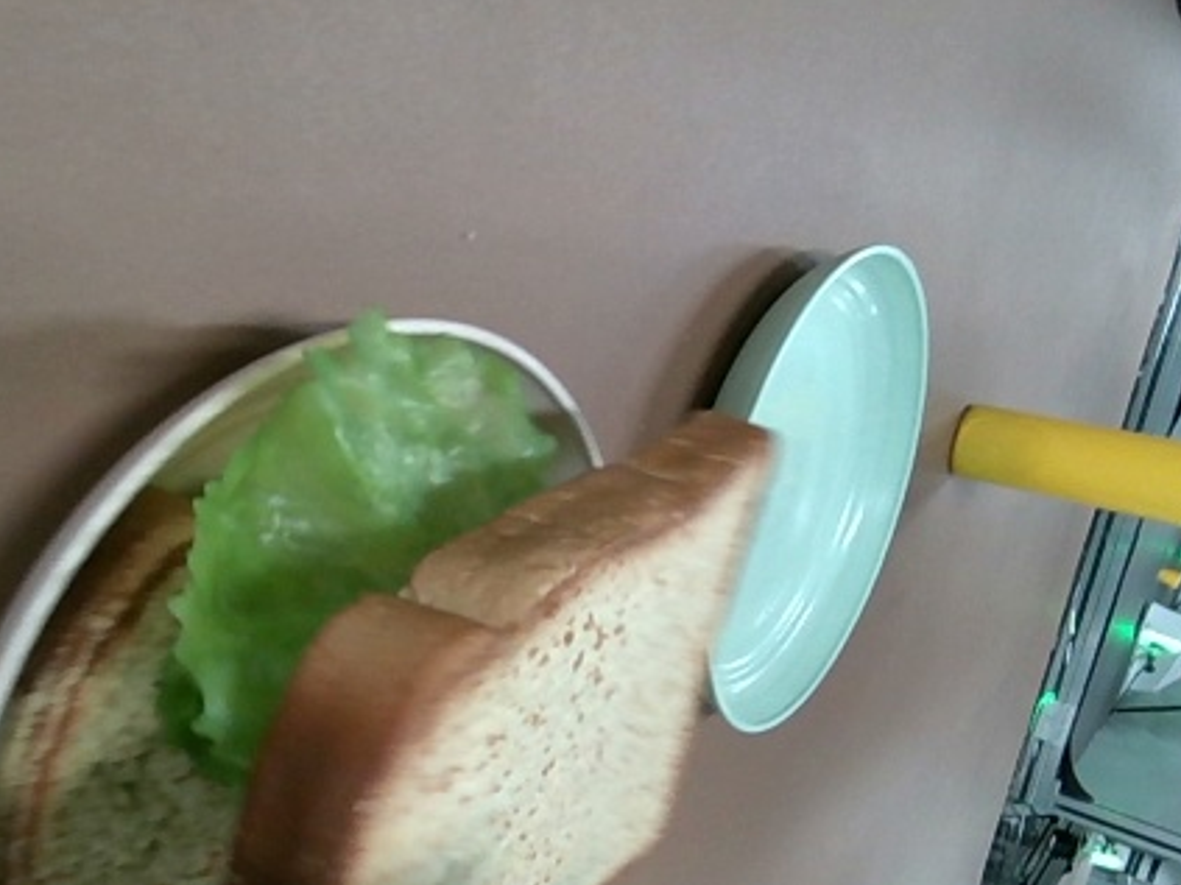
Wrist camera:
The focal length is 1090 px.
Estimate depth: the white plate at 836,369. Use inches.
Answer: 18 inches
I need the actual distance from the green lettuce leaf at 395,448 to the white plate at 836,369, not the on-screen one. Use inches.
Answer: 12 inches
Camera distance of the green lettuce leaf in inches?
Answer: 8 inches
